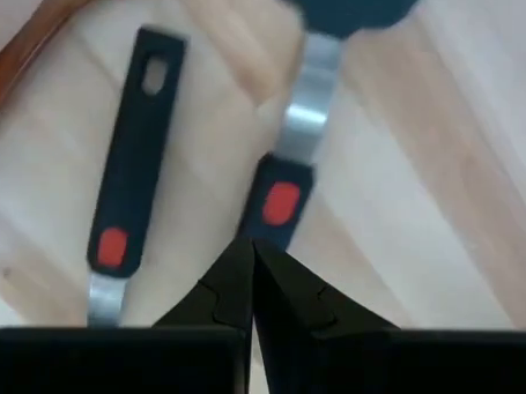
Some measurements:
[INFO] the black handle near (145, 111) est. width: 2.3 centimetres
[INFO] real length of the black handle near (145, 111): 11.3 centimetres
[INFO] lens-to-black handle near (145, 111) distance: 16.2 centimetres
